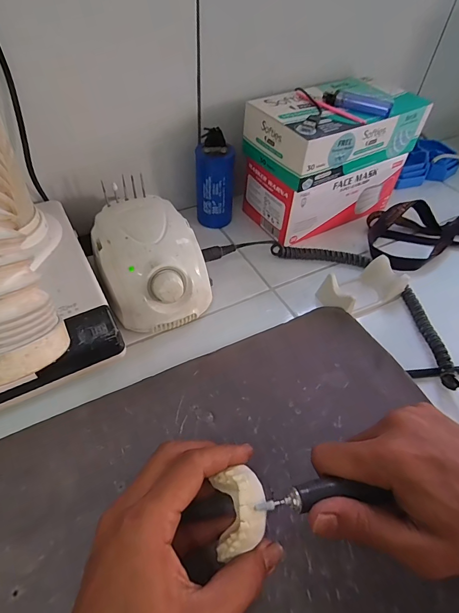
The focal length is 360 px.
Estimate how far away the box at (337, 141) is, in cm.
44.9
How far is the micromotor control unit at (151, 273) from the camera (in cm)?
38.5
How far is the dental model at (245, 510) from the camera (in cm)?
23.0
